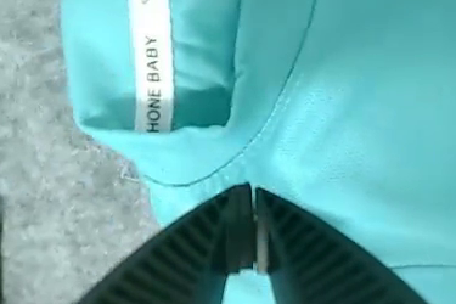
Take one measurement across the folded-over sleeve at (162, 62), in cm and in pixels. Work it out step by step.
Actual size ≈ 6.6 cm
Endpoints: (69, 90), (310, 20)
Size in pixels = √((310 - 69)² + (90 - 20)²) = 251 px
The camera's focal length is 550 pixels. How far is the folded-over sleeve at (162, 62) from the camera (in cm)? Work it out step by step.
Depth = focal length · actual size / size in pixels = 550 · 6.6 / 251 = 14.5 cm
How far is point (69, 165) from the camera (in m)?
0.183
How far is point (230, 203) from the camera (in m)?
0.123
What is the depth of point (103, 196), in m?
0.186
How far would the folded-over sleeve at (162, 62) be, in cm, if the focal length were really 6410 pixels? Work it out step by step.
Depth = focal length · actual size / size in pixels = 6410 · 6.6 / 251 = 168.5 cm
